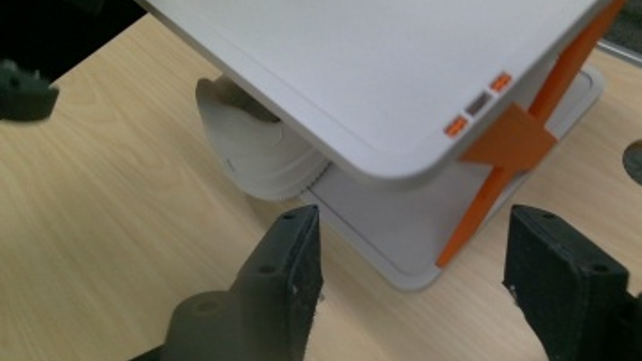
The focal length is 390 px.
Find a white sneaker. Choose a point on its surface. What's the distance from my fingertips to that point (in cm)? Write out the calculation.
Where the fingertips would meet: pixel (410, 232), depth ~ 11.2 cm
White sneaker: pixel (273, 164), depth ~ 28.3 cm
Ahead = object depth - fingertip depth = 28.3 - 11.2 = 17.1 cm
Right of the fingertips ~ -8.6 cm
Down from the fingertips ~ -3.9 cm
Straight-line distance = sqrt(ahead**2 + right**2 + down**2) = sqrt(17.1**2 + (-8.6)**2 + (-3.9)**2) = 19.5 cm
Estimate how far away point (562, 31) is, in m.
0.159
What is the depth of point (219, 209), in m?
0.342
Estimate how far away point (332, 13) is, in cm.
18.3
